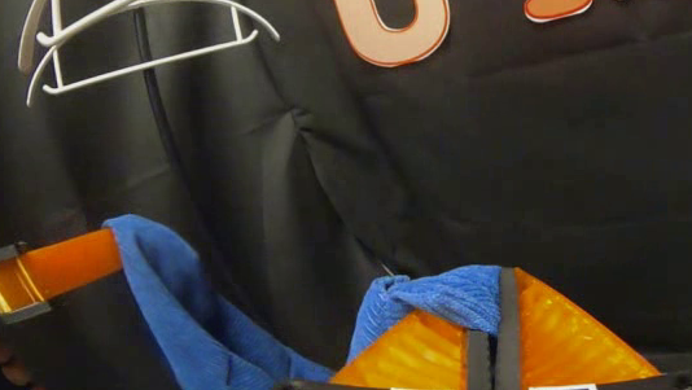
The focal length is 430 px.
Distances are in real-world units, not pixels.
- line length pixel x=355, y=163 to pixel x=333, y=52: 32.5 cm
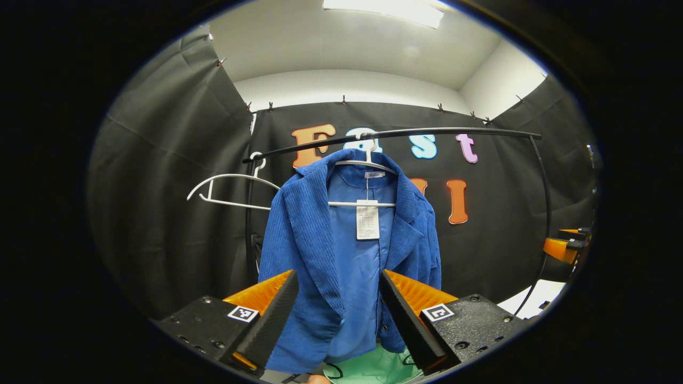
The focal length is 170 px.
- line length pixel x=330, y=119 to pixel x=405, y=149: 57.0 cm
